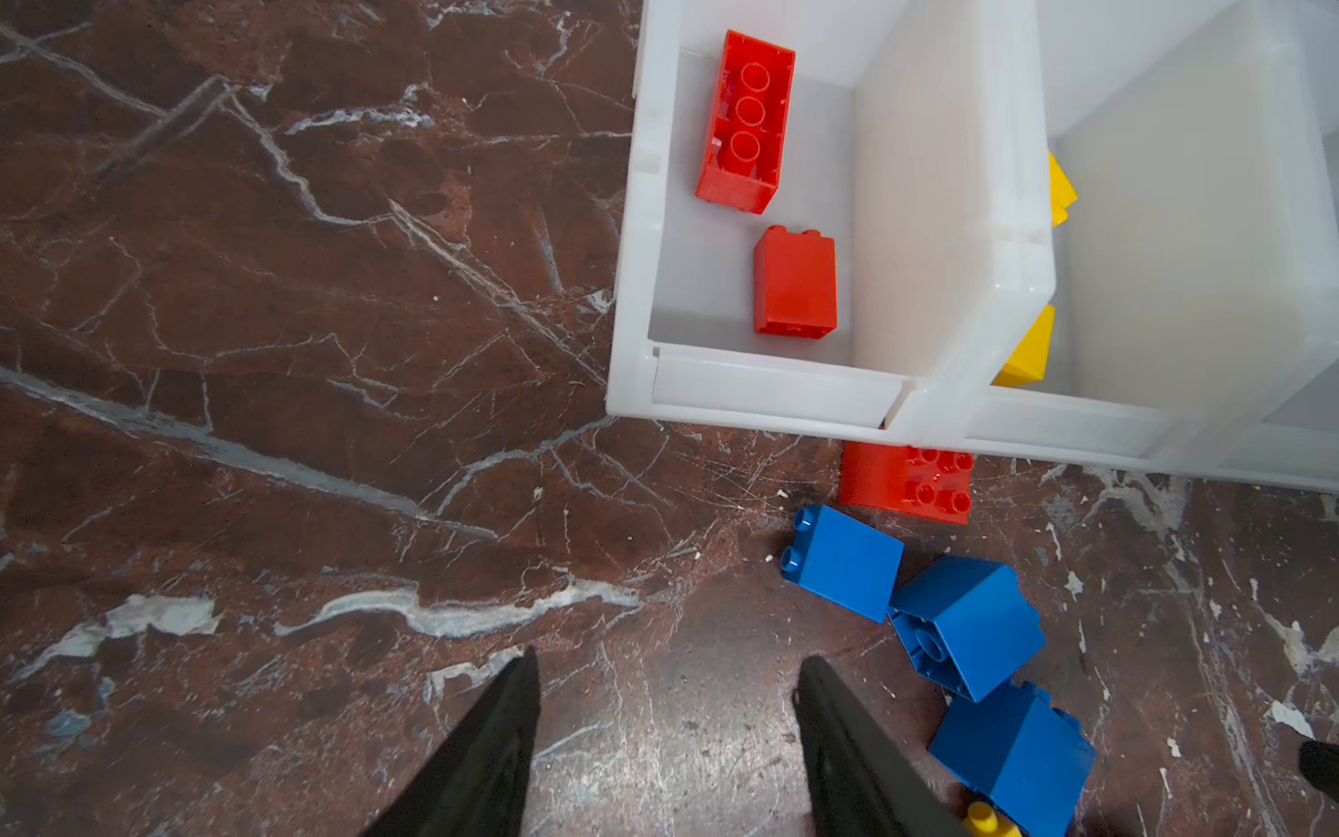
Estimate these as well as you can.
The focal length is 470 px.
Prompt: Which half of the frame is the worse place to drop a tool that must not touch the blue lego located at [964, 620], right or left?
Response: right

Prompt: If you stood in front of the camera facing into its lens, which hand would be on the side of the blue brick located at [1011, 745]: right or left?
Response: left

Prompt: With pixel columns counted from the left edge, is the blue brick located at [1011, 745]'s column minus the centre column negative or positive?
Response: positive

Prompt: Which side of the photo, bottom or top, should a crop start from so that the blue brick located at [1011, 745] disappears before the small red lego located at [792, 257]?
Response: bottom

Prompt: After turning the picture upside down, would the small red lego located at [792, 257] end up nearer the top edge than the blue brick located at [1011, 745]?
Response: no

